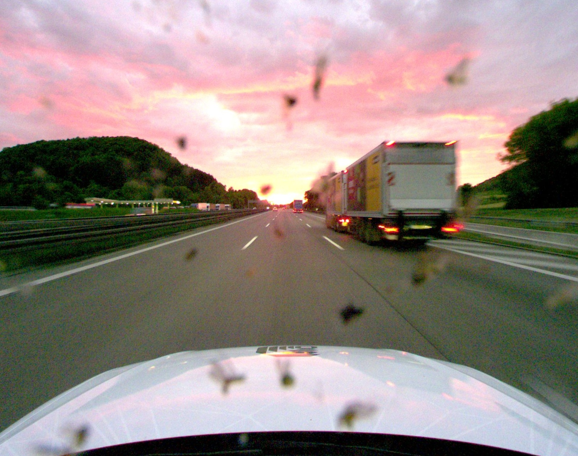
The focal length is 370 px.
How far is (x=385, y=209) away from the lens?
41.3ft

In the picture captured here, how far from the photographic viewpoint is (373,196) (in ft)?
46.7

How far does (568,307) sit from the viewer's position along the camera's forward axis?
19.0 ft

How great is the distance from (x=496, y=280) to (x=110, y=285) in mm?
8414

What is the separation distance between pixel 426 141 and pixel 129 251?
37.4ft

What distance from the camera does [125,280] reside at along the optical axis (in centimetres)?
830

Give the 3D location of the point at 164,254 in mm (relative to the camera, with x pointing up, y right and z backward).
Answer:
(-914, -4371, -13119)

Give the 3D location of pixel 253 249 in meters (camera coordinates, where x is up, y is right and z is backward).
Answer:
(-0.80, -1.42, -14.80)

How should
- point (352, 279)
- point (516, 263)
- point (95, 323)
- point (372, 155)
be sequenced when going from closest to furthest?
point (95, 323) < point (352, 279) < point (516, 263) < point (372, 155)

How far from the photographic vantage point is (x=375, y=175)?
549 inches

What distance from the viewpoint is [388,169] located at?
12.1m

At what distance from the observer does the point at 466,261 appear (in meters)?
11.1

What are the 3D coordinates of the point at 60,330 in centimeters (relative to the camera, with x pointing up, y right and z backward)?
(-133, -305, -500)

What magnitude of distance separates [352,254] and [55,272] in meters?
8.93

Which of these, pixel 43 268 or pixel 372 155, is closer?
pixel 43 268

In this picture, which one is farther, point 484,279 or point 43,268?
point 43,268

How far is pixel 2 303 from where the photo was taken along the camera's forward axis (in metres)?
6.35

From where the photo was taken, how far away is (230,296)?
669 centimetres

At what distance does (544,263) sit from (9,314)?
40.0 ft

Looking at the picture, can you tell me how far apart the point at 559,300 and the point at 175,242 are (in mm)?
15143

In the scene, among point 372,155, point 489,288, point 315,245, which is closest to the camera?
point 489,288

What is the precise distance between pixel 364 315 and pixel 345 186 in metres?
15.8

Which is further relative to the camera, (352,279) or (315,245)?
(315,245)
